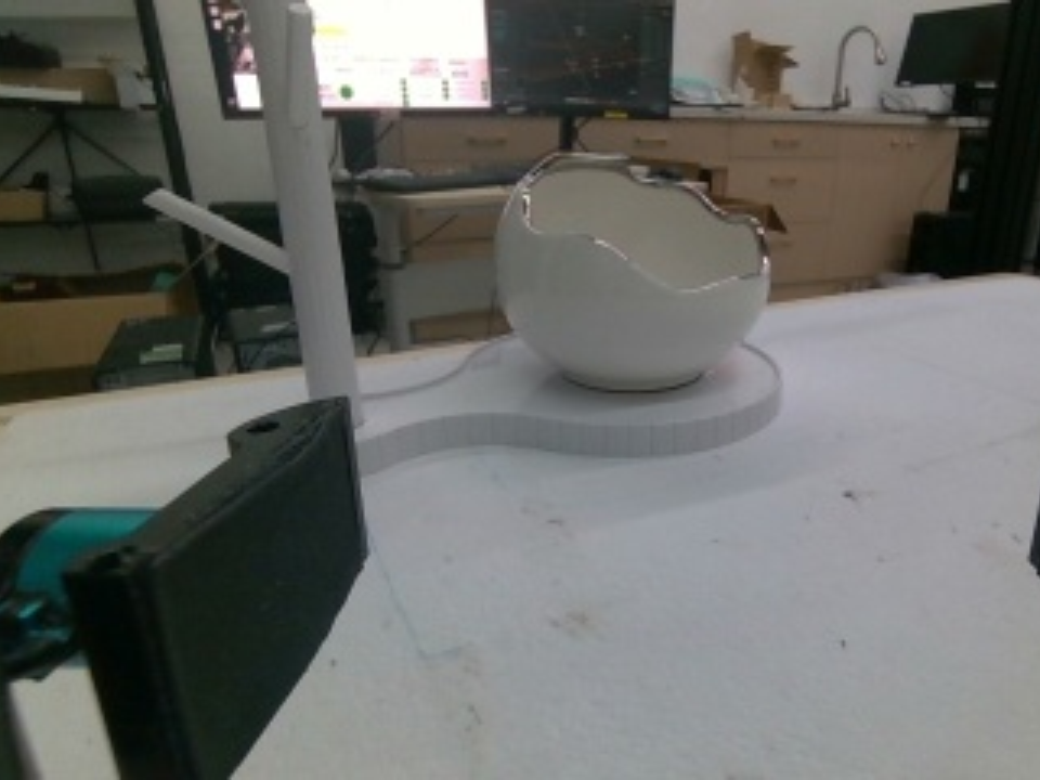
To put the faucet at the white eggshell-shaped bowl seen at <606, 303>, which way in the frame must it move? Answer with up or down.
Down.
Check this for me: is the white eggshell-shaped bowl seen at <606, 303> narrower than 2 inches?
No.
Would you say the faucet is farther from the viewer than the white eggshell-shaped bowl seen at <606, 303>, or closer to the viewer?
Farther.
